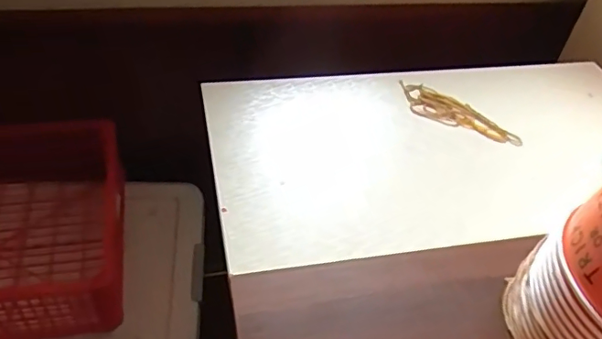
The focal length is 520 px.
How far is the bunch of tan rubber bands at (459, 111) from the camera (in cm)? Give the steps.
Edges: (403, 92), (522, 143)
Actual size ≈ 16.6 cm
Size in the image = √((522 − 403)² + (143 − 92)²) = 129 px
Distance from the camera = focal length × actual size / size in the image = 520 × 16.6 / 129 = 66.9 cm
